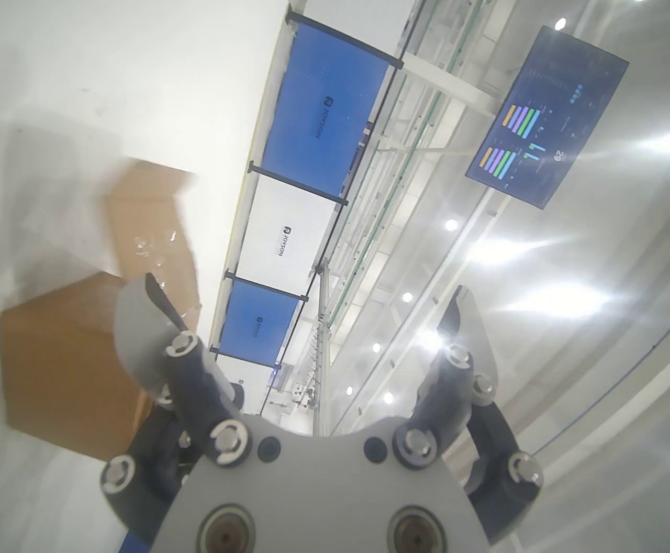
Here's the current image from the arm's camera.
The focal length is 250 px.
1. what is distance of pixel (252, 404) to the camera
Round it.
The z-distance from the camera to pixel (252, 404) is 4.6 m.
2. camera to pixel (344, 122) distance pls
Round it.
The scene depth at pixel (344, 122) is 2.6 m.
3. Can you estimate how far pixel (252, 404) is from pixel (533, 262)? Round it.
The actual distance between pixel (533, 262) and pixel (252, 404) is close to 5.4 m.
4. Compare the depth of pixel (503, 146) and pixel (533, 262); which is closer to the camera?
When pixel (503, 146) and pixel (533, 262) are compared by distance to the camera, the closer is pixel (503, 146).
